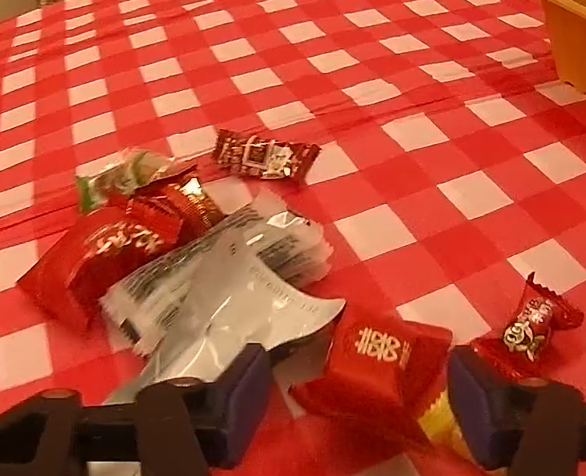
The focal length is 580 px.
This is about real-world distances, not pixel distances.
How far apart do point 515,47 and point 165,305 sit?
0.305 meters

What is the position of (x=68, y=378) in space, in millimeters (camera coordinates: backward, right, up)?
(-213, -89, -55)

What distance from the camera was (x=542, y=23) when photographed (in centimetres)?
40.7

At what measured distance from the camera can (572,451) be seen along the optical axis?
7.2 centimetres

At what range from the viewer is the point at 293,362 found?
0.206 meters

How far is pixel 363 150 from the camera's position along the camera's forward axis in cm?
29.8

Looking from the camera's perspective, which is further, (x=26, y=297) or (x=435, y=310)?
(x=26, y=297)

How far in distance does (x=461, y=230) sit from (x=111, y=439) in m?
0.195

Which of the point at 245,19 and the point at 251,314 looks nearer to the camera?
the point at 251,314

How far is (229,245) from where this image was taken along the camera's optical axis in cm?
22.6

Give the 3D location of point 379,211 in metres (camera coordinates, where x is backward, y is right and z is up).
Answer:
(-0.265, 0.039, 0.012)

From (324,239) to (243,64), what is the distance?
0.656 feet

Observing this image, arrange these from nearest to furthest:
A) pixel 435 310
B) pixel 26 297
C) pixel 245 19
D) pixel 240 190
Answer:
1. pixel 435 310
2. pixel 26 297
3. pixel 240 190
4. pixel 245 19

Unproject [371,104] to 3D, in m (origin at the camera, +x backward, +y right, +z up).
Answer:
(-0.329, 0.045, 0.077)

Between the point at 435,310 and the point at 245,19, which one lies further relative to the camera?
the point at 245,19

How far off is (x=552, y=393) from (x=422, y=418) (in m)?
0.094

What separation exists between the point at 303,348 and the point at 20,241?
15.9 centimetres

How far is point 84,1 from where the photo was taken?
53.6 centimetres

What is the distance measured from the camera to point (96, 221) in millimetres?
236

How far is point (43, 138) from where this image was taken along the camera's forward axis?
345mm

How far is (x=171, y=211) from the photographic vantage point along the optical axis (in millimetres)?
249

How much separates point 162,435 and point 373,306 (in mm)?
150

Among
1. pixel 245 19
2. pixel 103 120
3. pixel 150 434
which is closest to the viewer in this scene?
pixel 150 434
